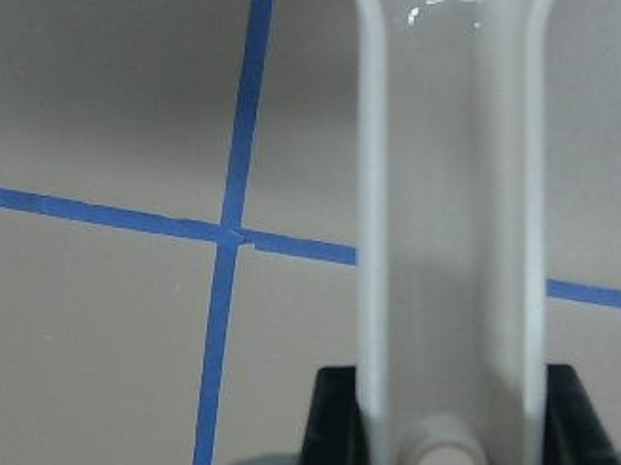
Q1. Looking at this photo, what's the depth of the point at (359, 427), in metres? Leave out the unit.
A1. 0.144

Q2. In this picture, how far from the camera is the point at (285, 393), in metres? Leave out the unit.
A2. 0.447

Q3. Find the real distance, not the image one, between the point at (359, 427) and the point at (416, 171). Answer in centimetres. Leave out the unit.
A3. 4.4

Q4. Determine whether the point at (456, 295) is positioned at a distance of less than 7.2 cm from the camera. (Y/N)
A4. N

